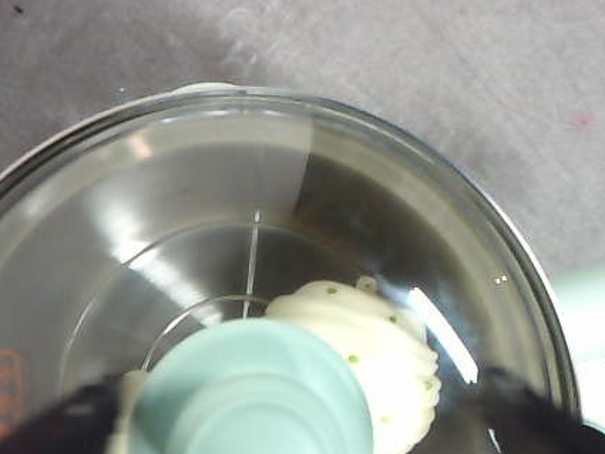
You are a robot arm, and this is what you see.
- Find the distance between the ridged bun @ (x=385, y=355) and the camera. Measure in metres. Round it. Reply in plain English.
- Approximately 0.17m.
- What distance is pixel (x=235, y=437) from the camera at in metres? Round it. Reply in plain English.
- About 0.10m.
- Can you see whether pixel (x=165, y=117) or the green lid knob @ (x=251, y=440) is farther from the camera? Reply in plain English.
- Pixel (x=165, y=117) is further away.
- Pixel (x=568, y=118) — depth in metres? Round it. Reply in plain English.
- I'd say 0.32m.
